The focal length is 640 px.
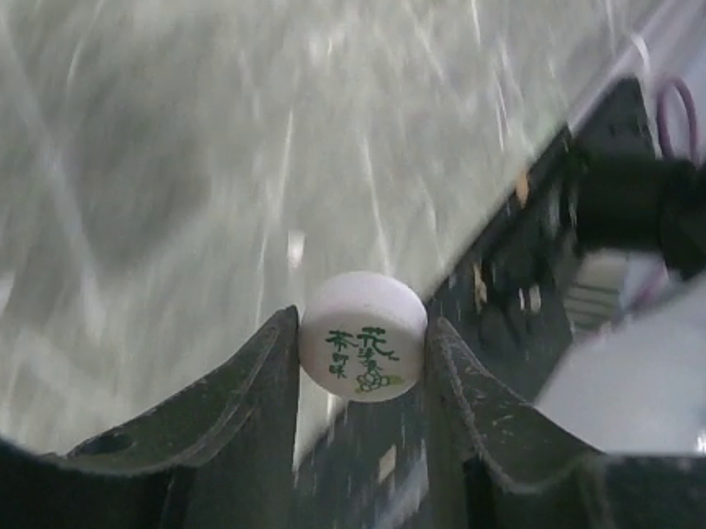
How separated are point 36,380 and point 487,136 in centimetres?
23.8

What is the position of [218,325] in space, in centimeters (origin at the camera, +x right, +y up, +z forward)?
(-4.9, -2.2, 24.2)

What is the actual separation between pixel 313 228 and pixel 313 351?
0.433 feet

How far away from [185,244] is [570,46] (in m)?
0.276

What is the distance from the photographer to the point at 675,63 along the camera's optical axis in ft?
1.569

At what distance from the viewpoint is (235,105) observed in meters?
0.234

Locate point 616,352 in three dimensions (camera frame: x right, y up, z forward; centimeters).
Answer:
(19.7, -6.6, 46.8)

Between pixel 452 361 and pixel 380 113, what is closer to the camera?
pixel 452 361

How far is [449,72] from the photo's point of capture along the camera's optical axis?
309 mm

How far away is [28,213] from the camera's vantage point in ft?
0.638

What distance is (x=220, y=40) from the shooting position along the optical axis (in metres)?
0.228

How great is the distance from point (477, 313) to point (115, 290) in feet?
0.647

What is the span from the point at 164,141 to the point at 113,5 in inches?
1.74

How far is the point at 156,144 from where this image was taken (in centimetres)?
21.7

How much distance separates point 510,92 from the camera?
345 mm

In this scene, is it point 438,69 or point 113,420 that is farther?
point 438,69

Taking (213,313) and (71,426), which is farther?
(213,313)

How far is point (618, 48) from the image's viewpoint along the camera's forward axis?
0.423m

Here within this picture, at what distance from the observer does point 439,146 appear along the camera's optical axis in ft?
1.022

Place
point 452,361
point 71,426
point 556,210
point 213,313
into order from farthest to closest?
point 556,210 > point 213,313 > point 71,426 > point 452,361

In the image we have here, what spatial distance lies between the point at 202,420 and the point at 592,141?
36.6 cm

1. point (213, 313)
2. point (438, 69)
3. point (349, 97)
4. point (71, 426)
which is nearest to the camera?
point (71, 426)

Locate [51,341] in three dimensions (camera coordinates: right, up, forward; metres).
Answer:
(-0.093, -0.024, 0.204)
